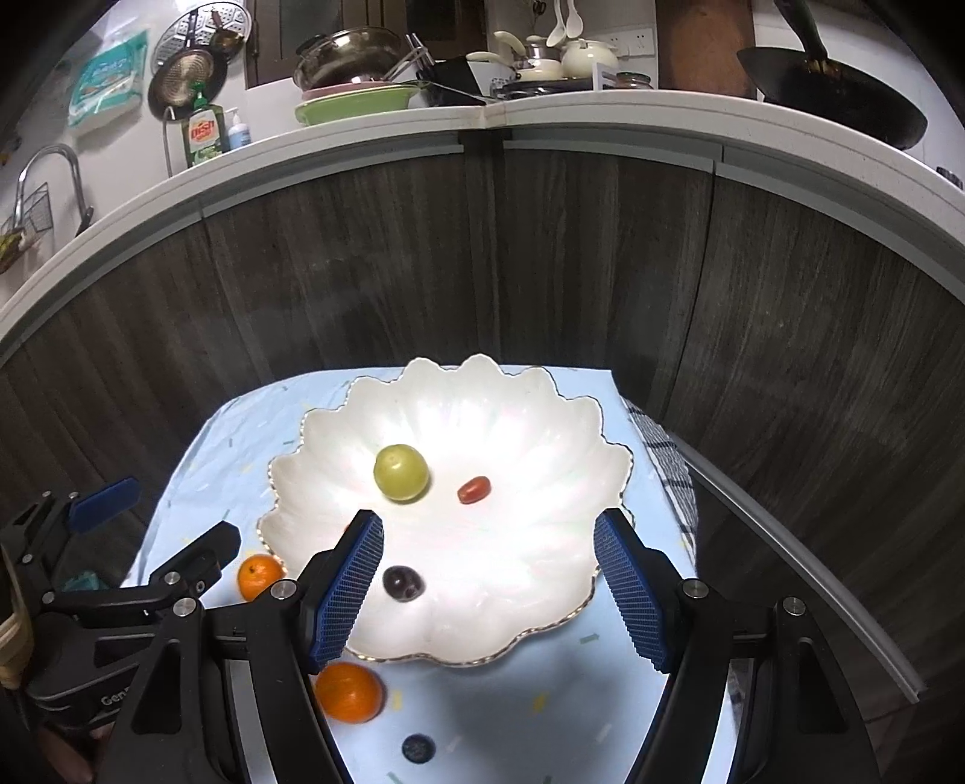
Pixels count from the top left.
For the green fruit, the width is 4.6 centimetres.
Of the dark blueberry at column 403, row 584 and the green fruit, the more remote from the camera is the green fruit.
